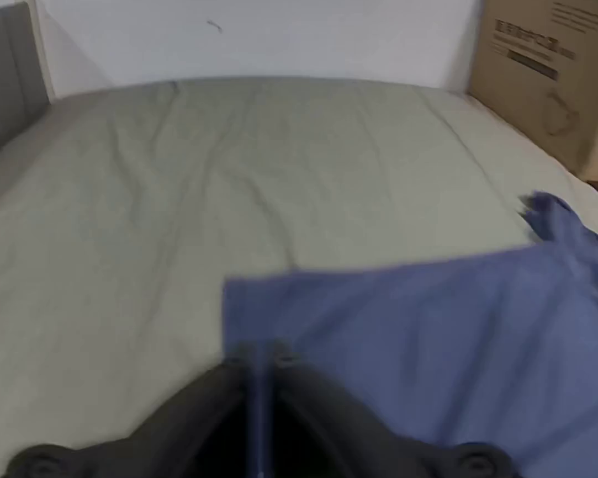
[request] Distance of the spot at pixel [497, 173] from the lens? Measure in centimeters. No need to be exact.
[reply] 54cm
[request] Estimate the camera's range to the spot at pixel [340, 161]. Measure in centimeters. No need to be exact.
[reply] 50cm
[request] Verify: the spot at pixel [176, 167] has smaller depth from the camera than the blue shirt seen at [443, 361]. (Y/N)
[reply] N
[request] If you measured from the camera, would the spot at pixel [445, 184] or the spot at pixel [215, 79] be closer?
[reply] the spot at pixel [445, 184]
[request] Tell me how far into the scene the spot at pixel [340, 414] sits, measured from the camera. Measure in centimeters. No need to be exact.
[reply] 7cm
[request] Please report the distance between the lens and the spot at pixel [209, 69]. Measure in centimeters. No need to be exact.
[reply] 85cm
